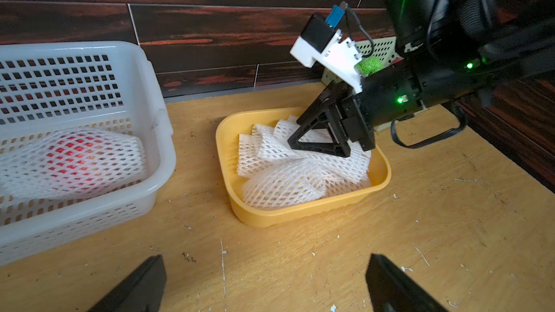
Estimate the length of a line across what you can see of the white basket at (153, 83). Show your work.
True span ≈ 24.0 cm
Edge pixels: (54, 43), (62, 244)
Span in pixels = sqrt((62 - 54)^2 + (244 - 43)^2) = 201 px
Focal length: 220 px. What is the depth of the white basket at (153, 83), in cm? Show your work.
Depth = focal length * true span / span in pixels = 220 * 24.0 / 201 = 26.3 cm
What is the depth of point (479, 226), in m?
0.36
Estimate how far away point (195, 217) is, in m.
0.29
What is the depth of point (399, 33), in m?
0.20
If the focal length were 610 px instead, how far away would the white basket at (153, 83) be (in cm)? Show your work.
Depth = focal length * true span / span in pixels = 610 * 24.0 / 201 = 72.8 cm
